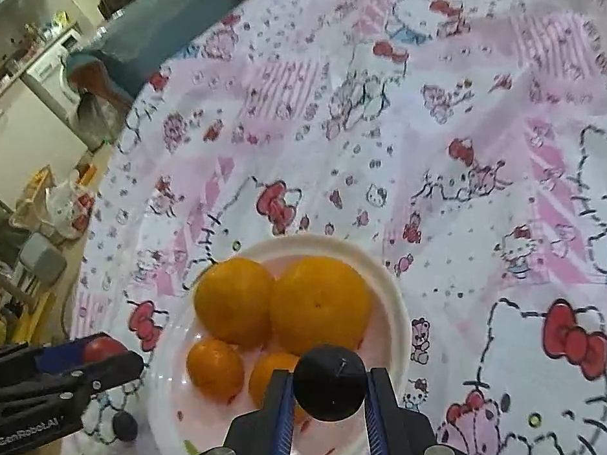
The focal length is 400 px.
Prompt: Determine the physical width of the dark plum. (Unit: cm) Round it. Digits only.
Response: 2

Prompt: What is the depth value of the dark plum (cm)? Round it. Digits only.
Response: 11

